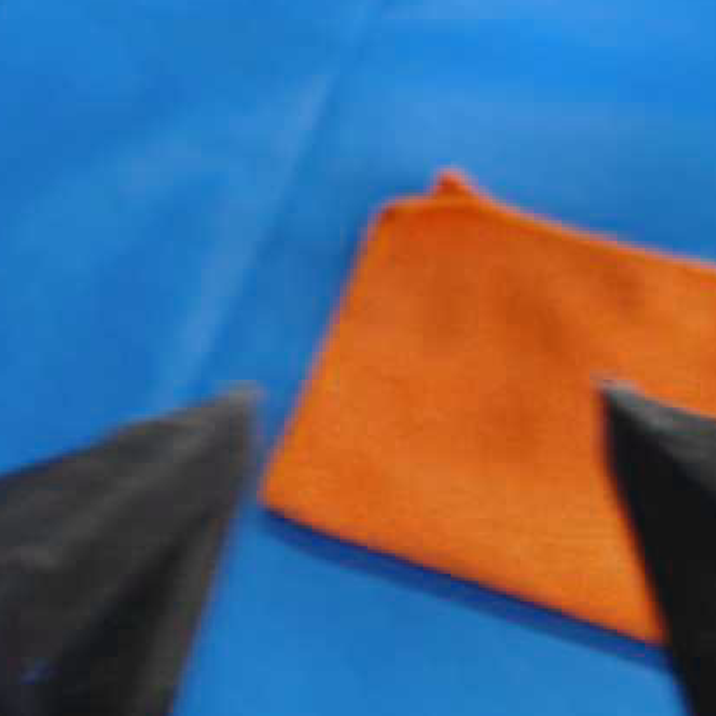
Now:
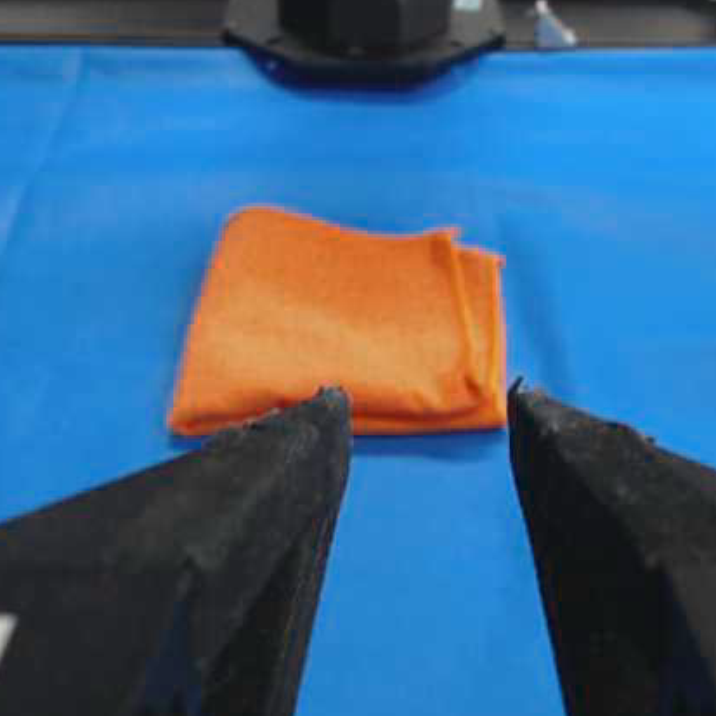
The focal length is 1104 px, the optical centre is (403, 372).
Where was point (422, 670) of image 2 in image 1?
out of view
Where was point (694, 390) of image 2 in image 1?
out of view
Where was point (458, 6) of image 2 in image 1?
out of view
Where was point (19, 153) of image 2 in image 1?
[340, 13]
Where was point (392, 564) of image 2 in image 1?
out of view
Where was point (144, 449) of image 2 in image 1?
[450, 673]
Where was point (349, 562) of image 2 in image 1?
out of view
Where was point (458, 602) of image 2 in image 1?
out of view
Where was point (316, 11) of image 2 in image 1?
out of view
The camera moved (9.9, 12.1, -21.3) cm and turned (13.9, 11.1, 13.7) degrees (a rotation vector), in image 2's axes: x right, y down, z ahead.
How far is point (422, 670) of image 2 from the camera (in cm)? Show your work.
Same point in image 1: out of view, so can't triangulate
Depth ≈ 40.4 cm
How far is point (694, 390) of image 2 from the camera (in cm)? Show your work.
Same point in image 1: out of view, so can't triangulate
Depth ≈ 52.8 cm
